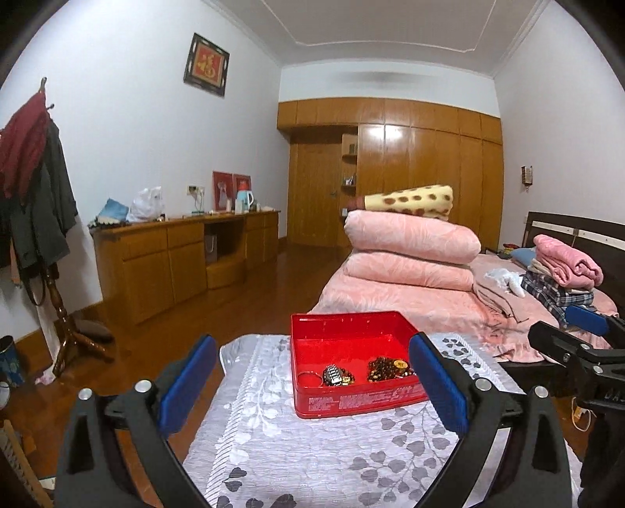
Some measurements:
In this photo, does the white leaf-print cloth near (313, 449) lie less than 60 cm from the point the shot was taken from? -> yep
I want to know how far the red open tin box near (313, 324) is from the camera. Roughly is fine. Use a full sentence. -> Seen from the camera, the red open tin box near (313, 324) lies at a depth of 51 cm.
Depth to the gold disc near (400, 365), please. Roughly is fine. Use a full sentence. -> From the viewpoint of this photo, the gold disc near (400, 365) is 41 cm away.
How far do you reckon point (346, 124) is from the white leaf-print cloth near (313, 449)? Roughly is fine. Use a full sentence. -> Point (346, 124) and the white leaf-print cloth near (313, 449) are 371 cm apart.
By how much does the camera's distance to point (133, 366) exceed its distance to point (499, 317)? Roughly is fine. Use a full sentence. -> The additional distance from the camera to point (133, 366), beyond point (499, 317), is 17 cm.
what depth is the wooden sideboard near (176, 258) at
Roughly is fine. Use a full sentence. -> The scene depth at the wooden sideboard near (176, 258) is 148 cm.
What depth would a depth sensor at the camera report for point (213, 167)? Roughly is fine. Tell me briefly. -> The depth of point (213, 167) is 229 cm.
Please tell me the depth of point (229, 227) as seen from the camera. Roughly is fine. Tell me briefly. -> Measured from the camera, point (229, 227) is 227 cm away.
